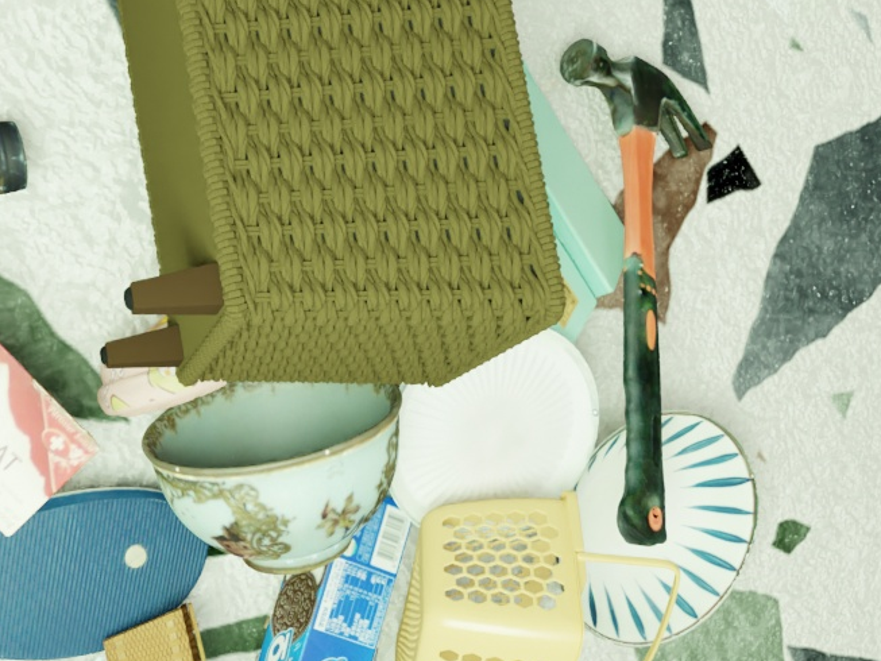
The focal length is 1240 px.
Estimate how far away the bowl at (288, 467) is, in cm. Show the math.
Edge pixels: (144, 456), (396, 456)
Actual size across the line of sight ≈ 15.6 cm
Size in pixels = 396 − 144 = 252 px
Depth = focal length × actual size / size in pixels = 1240 × 15.6 / 252 = 76.8 cm
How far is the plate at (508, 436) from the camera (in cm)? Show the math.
Edge pixels: (399, 424), (600, 424)
Actual size across the line of sight ≈ 13.3 cm
Size in pixels = 600 − 399 = 201 px
Depth = focal length × actual size / size in pixels = 1240 × 13.3 / 201 = 82.0 cm
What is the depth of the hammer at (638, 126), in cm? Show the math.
Edge pixels: (587, 38), (651, 547)
Actual size across the line of sight ≈ 34.9 cm
Size in pixels = √((651 − 587)² + (547 − 38)²) = 513 px
Depth = focal length × actual size / size in pixels = 1240 × 34.9 / 513 = 84.4 cm
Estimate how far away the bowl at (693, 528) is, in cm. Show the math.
Edge pixels: (666, 412), (665, 638)
Actual size across the line of sight ≈ 16.8 cm
Size in pixels = √((666 − 665)² + (638 − 412)²) = 226 px
Depth = focal length × actual size / size in pixels = 1240 × 16.8 / 226 = 92.2 cm
